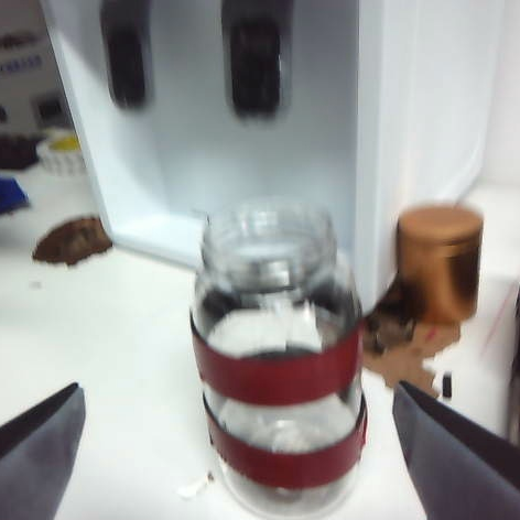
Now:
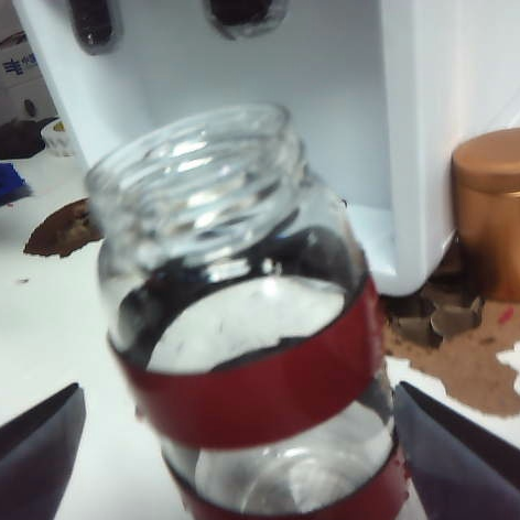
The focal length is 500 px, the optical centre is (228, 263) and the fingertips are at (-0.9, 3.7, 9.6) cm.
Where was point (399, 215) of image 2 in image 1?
[358, 258]
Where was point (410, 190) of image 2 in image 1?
[367, 241]
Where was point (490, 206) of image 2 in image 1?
[423, 257]
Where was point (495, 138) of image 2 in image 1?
[430, 210]
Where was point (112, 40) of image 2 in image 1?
[144, 105]
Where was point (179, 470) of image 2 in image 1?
[213, 414]
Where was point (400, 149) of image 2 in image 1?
[362, 212]
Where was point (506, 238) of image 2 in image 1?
[433, 280]
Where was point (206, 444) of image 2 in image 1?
[242, 400]
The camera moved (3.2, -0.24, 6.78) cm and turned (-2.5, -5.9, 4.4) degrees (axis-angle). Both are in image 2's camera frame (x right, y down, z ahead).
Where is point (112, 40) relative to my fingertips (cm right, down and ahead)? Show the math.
Match in image 1: (144, 105)
Lens distortion: small
Without the rotation = (144, 105) rotated by (2.5, 5.9, -4.4) degrees = (183, 88)
Disparity in x = 183 - 112 = 71 px
Pixels from centre = 183 - 228 = -45 px
Depth = (focal length * move right - pixels from centre * move ahead) / disparity = (500 * 3.2 - (-45) * 6.78) / 71 = (1600 - (-305.1)) / 71 = 1905.1 / 71 = 26.8 cm
Right of the camera = (x - centre x) * depth / focal length = (112 - 228) * 26.8 / 500 = -6.2 cm
Down from the camera = (y - centre y) * depth / focal length = (40 - 263) * 26.8 / 500 = -12.0 cm
Offset = (right, down, depth) - fingertips = (-6.2, -12.0, 26.8) - (-0.9, 3.7, 9.6) = (-5.3, -15.7, 17.2) cm
Between the fingers? no
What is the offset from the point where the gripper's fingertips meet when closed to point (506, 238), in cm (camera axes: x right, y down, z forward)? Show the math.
Match in image 1: (433, 280)
Lens distortion: small
Without the rotation = (433, 280) rotated by (2.5, 5.9, -4.4) degrees = (496, 240)
Disparity in x = 496 - 506 = -10 px
Pixels from centre = 496 - 228 = 268 px
Depth = (focal length * move right - pixels from centre * move ahead) / disparity = (500 * 3.2 - 268 * 6.78) / (-10) = (1600 - 1817.04) / (-10) = -217.04 / (-10) = 21.7 cm
Right of the camera = (x - centre x) * depth / focal length = (506 - 228) * 21.7 / 500 = 12.1 cm
Down from the camera = (y - centre y) * depth / focal length = (238 - 263) * 21.7 / 500 = -1.1 cm
Offset = (right, down, depth) - fingertips = (12.1, -1.1, 21.7) - (-0.9, 3.7, 9.6) = (13.0, -4.8, 12.1) cm
Between the fingers? no
